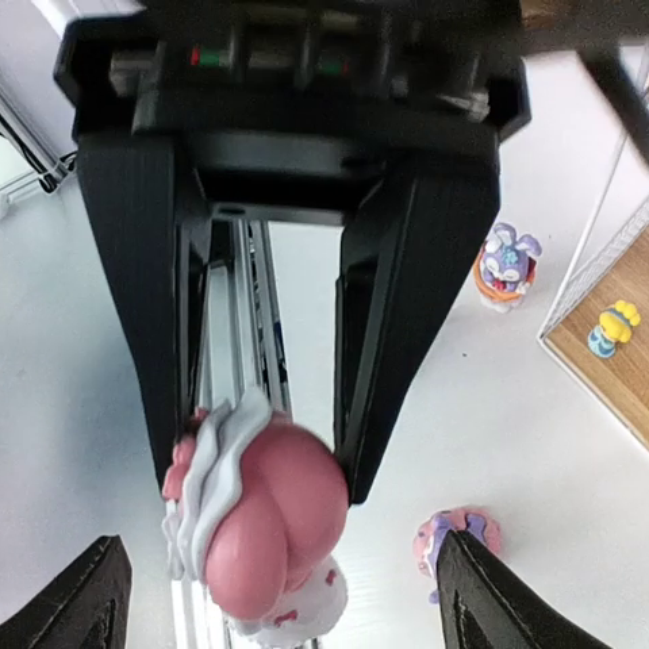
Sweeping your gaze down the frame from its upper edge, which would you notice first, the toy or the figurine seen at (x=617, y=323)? The figurine
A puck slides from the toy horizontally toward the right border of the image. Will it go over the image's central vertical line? No
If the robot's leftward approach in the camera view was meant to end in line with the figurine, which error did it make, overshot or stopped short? Overshot
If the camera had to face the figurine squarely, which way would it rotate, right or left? Right
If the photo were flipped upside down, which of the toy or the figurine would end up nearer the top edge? The toy
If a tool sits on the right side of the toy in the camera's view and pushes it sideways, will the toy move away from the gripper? No
